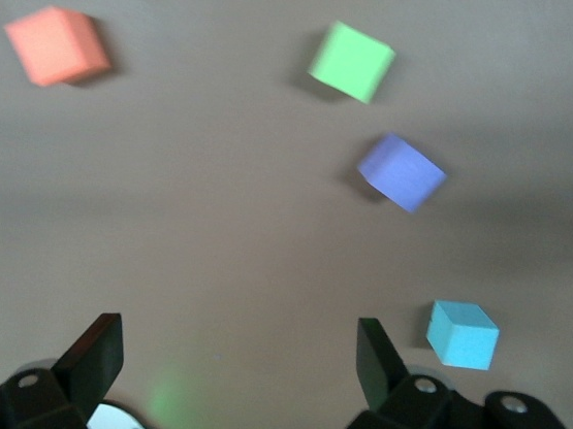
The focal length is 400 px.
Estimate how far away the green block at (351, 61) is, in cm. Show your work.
Actual span ≈ 5.8 cm
Edges: (338, 89), (365, 35)
Span in the image = √((365 − 338)² + (89 − 35)²) = 60 px
Depth = focal length × actual span / span in the image = 400 × 5.8 / 60 = 38.7 cm
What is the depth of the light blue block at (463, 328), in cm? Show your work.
Actual span ≈ 8.0 cm
Edges: (459, 366), (467, 303)
Span in the image = √((467 − 459)² + (366 − 303)²) = 64 px
Depth = focal length × actual span / span in the image = 400 × 8.0 / 64 = 50.0 cm
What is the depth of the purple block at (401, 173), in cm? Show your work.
Actual span ≈ 8.1 cm
Edges: (373, 150), (428, 195)
Span in the image = √((428 − 373)² + (195 − 150)²) = 71 px
Depth = focal length × actual span / span in the image = 400 × 8.1 / 71 = 45.6 cm
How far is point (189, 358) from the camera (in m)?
0.588
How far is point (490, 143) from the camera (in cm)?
48.5
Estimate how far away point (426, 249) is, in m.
0.526
